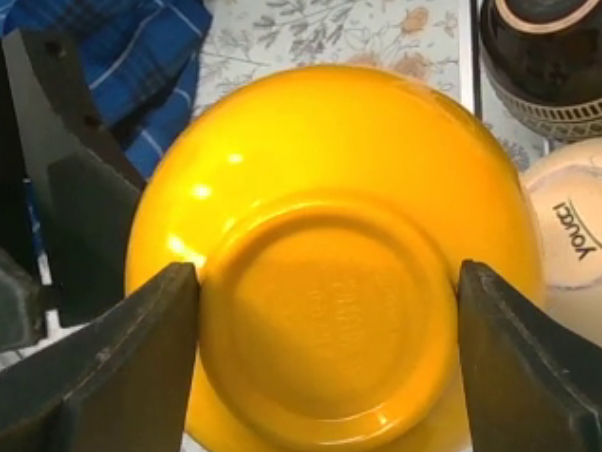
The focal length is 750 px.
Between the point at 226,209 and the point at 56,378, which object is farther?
the point at 226,209

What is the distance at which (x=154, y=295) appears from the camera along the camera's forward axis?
0.402 ft

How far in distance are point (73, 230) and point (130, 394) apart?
143mm

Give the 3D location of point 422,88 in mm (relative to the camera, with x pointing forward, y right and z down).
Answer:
(171, 28, -32)

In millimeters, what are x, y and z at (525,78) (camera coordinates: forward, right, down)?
(320, 98, -65)

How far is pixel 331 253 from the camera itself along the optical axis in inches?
5.78

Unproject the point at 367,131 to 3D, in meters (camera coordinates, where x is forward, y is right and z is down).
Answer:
(0.156, 0.014, -0.020)

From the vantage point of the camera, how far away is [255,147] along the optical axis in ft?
0.521

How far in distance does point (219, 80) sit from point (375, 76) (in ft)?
1.469

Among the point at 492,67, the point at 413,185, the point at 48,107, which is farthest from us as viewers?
the point at 492,67

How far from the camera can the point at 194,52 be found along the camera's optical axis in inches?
24.64

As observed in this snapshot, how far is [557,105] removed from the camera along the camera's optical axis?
317 millimetres

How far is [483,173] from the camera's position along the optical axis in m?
0.158

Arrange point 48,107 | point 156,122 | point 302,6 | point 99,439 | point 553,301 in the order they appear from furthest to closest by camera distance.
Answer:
point 156,122 → point 302,6 → point 553,301 → point 48,107 → point 99,439

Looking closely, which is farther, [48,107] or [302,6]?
[302,6]

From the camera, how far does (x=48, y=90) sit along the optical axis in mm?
238

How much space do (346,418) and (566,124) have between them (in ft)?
0.721

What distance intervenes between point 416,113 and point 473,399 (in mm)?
63

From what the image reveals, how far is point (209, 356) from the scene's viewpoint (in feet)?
0.493

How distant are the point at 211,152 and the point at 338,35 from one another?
0.387 meters

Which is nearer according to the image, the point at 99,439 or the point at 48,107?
the point at 99,439

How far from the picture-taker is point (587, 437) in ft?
0.235

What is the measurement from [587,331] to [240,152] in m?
0.167
